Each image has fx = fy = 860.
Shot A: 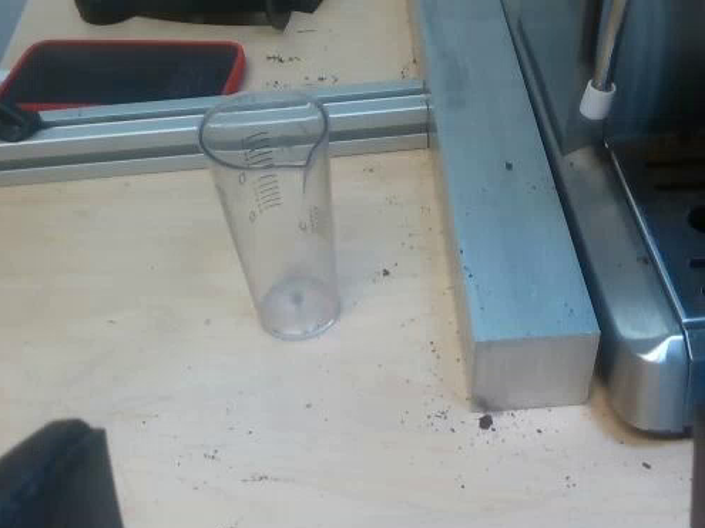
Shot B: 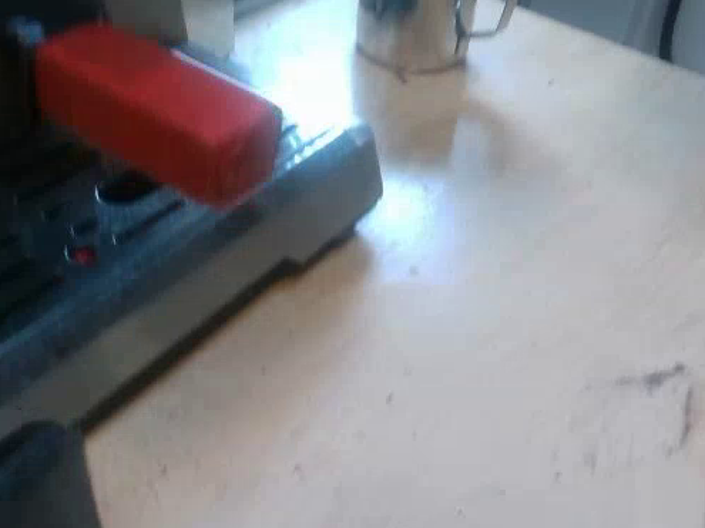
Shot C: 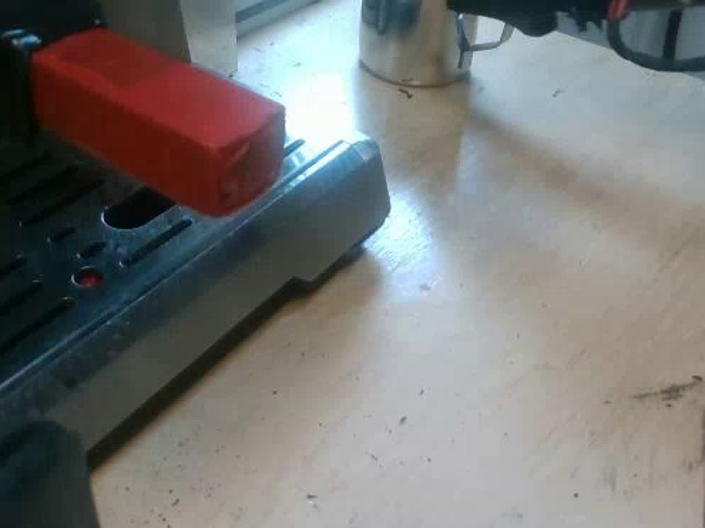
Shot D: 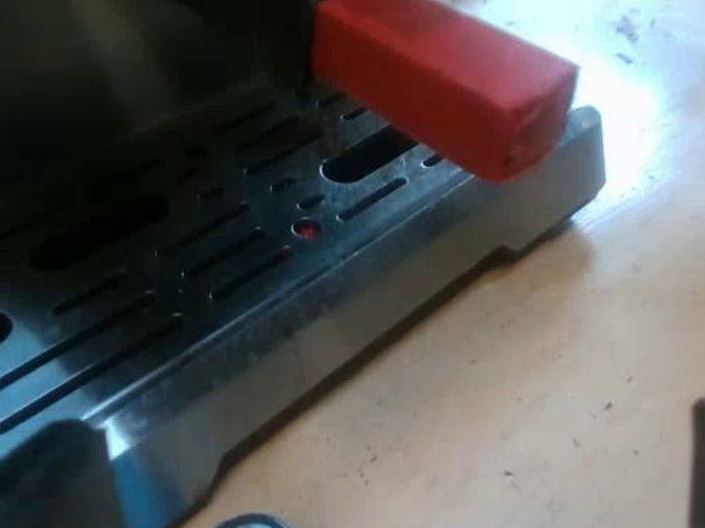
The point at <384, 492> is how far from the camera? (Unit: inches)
12.0
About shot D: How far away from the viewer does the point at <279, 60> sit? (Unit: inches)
6.6
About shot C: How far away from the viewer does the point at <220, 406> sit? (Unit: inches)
13.9
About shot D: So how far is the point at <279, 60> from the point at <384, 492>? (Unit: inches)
7.3
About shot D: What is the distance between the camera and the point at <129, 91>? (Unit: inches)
13.9
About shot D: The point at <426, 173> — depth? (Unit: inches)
13.7
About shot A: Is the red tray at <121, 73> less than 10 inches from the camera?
no
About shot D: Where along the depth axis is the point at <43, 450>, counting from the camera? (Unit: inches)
4.1
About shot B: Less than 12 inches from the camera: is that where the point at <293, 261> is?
no
